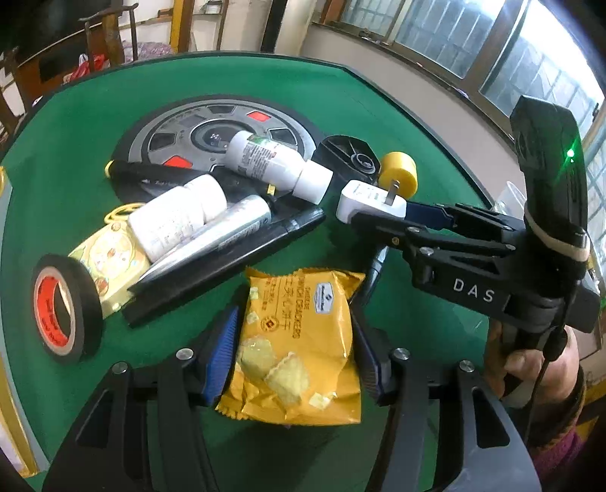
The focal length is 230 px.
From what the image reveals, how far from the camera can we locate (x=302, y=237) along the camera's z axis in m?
0.167

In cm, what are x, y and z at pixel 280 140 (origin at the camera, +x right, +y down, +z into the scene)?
(-1.0, -11.2, 22.3)

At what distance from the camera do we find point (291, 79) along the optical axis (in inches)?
13.73

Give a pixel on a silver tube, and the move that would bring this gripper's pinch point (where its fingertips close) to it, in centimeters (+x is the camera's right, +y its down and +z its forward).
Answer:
(212, 238), offset (-4.4, -4.1, -0.4)

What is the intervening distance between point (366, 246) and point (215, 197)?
0.383 feet

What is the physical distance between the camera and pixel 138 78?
0.267m

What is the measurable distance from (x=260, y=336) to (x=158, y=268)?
6.5cm

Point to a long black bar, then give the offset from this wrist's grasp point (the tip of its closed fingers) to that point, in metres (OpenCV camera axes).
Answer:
[227, 265], offset (-0.036, -0.026, -0.001)

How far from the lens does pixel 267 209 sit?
0.147m

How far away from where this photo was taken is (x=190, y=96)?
0.803 feet

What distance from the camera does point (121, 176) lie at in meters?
0.148

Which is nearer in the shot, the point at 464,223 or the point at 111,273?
the point at 111,273

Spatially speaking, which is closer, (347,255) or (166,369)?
(166,369)

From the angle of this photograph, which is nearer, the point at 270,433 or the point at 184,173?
the point at 270,433

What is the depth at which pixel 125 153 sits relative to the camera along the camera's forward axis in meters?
0.170

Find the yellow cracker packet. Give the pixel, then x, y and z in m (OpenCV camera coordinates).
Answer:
[299, 344], at (0.004, 0.040, 0.092)

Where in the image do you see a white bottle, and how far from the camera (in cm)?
(273, 163), 16.0 cm

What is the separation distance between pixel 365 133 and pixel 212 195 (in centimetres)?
25.6

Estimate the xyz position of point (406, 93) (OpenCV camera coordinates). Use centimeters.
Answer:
(61.7, -83.1, 92.8)

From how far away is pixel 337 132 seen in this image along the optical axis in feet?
0.873

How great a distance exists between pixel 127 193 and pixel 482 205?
488mm
